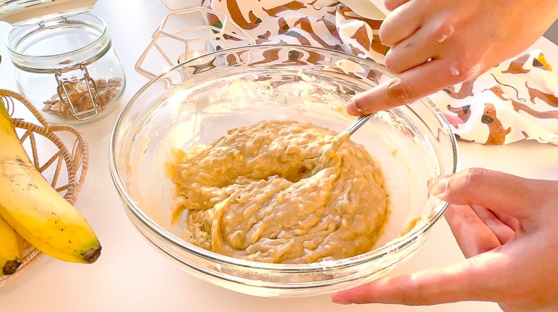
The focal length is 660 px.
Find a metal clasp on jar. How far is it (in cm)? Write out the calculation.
Location: (68, 93)
Opposite edges: (65, 67), (90, 118)
Apparent span = √((90 − 65)² + (118 − 67)²) = 57 px
Actual span ≈ 4.7 cm
Depth = focal length × actual span ÷ apparent span = 660 × 4.7 ÷ 57 = 54.4 cm
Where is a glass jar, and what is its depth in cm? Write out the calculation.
Location: (67, 67)
Opposite edges: (19, 25), (115, 107)
Apparent span = √((115 − 19)² + (107 − 25)²) = 126 px
Actual span ≈ 10.5 cm
Depth = focal length × actual span ÷ apparent span = 660 × 10.5 ÷ 126 = 55.0 cm
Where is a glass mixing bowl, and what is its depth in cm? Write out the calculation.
Location: (277, 98)
Opposite edges: (113, 135), (453, 171)
Apparent span = √((453 − 113)² + (171 − 135)²) = 342 px
Actual span ≈ 26.6 cm
Depth = focal length × actual span ÷ apparent span = 660 × 26.6 ÷ 342 = 51.3 cm
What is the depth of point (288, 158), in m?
0.49
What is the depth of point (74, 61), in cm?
52.8
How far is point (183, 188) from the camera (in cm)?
48.9
